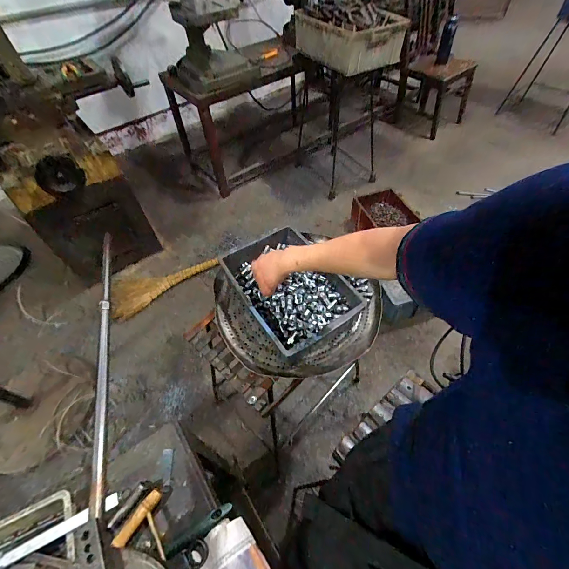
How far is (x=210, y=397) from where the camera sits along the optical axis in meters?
1.247

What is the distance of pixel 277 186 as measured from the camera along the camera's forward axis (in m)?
2.092

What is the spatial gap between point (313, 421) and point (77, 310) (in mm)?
1223

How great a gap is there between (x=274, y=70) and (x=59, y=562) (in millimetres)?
2149

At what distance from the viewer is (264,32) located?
89.49 inches

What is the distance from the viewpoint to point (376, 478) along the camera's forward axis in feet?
1.520

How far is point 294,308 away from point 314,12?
5.024 feet

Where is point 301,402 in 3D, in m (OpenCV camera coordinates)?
(0.070, 0.472, 1.246)

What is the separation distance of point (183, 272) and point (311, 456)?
3.516 feet

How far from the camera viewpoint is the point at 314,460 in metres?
1.111

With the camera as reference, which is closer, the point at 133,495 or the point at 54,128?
the point at 133,495

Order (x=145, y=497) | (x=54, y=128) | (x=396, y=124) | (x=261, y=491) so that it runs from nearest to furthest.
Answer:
(x=145, y=497) < (x=261, y=491) < (x=54, y=128) < (x=396, y=124)

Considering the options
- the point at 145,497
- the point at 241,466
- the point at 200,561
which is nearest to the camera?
the point at 200,561

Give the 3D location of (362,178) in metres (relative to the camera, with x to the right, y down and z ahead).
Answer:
(0.524, -0.716, 2.101)

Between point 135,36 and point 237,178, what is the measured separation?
1.095 meters

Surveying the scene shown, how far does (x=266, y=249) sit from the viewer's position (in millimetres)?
724

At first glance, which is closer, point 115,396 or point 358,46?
point 115,396

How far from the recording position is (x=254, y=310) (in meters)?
0.629

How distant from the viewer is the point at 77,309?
150.7 centimetres

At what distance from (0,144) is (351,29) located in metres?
1.512

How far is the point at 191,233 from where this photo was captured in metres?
1.910

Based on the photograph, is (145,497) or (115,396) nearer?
(145,497)

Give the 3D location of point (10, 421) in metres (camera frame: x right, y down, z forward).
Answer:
(-1.071, 0.535, 1.217)
